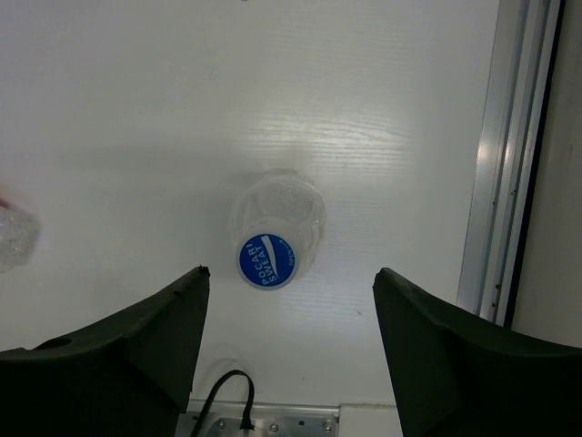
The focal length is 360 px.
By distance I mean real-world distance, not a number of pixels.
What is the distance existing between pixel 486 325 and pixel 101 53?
0.386 meters

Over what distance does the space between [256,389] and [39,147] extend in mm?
339

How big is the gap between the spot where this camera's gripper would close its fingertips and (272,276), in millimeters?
14

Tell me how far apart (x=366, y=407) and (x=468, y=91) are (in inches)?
13.91

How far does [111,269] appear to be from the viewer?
14.75 inches

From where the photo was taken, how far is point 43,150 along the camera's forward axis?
350 millimetres

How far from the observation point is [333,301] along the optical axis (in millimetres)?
383

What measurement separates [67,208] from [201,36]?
217 mm

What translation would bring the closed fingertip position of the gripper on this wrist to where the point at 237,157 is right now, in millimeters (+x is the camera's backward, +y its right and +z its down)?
(-204, -56, -86)

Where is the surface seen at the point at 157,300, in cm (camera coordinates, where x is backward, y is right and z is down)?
(-10.6, -4.1, 2.3)

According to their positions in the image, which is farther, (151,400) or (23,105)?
(23,105)

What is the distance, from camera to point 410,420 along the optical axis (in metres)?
0.105

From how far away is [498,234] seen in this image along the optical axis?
0.379m

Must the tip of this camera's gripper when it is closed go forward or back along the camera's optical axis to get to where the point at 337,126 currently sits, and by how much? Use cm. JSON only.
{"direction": "forward", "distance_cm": 19.9}

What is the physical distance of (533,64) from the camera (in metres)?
0.348

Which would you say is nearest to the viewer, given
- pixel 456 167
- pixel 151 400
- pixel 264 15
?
pixel 151 400

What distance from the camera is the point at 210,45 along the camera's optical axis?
333 millimetres

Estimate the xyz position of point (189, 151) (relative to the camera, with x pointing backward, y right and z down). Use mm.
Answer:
(-352, -106, -70)

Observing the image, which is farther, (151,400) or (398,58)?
(398,58)

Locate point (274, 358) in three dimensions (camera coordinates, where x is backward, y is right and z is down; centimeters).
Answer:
(-39.5, -2.6, 15.0)

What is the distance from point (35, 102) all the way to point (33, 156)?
0.052 m

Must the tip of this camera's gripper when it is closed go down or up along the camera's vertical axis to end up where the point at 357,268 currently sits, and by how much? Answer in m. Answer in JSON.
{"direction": "down", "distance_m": 0.026}

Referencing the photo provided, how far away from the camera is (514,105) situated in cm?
35.1

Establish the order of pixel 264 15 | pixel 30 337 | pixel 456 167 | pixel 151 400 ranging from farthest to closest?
pixel 30 337 → pixel 456 167 → pixel 264 15 → pixel 151 400

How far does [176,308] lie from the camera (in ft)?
0.355

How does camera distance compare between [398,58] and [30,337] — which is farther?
[30,337]

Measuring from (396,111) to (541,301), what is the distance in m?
0.260
